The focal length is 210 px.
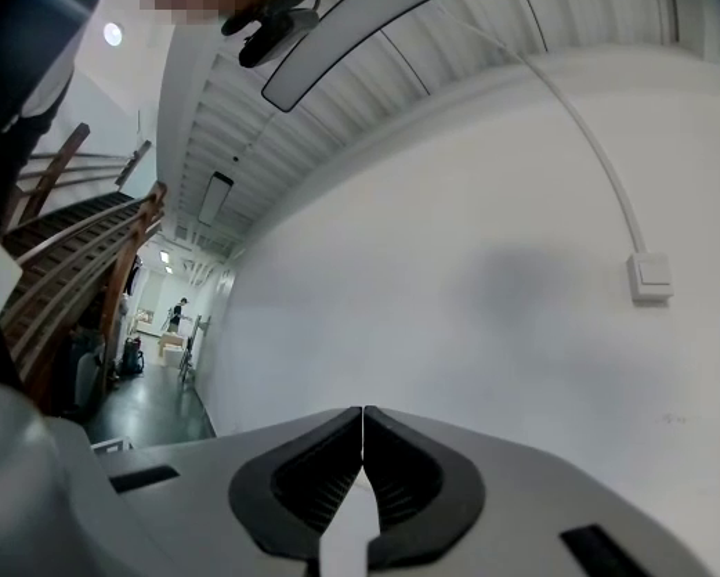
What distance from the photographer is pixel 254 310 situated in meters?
1.512

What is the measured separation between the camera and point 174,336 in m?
3.622

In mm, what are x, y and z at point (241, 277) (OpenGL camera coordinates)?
(-1326, 142, -2181)

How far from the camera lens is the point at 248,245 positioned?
8.144 ft

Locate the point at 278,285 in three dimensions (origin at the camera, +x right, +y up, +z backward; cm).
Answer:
(-53.1, 2.3, -132.2)

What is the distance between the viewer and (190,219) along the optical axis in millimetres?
2727

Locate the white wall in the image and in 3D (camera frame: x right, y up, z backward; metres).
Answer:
(365, 327), at (0.018, -0.128, -0.682)

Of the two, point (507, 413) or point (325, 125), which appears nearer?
point (507, 413)

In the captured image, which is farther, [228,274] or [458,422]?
[228,274]

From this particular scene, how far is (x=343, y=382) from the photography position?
661 mm

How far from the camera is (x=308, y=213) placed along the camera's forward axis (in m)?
1.381

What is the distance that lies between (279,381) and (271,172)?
184.9cm

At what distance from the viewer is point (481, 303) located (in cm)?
45.1

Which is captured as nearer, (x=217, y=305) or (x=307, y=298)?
(x=307, y=298)

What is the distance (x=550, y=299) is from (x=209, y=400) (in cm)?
286.3

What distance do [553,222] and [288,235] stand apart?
4.977 ft

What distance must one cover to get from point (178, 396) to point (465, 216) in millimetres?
3954

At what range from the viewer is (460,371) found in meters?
0.428
